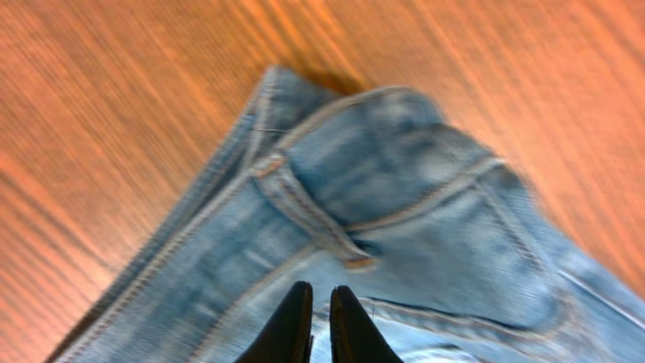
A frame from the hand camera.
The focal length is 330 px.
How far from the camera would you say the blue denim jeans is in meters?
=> 0.170
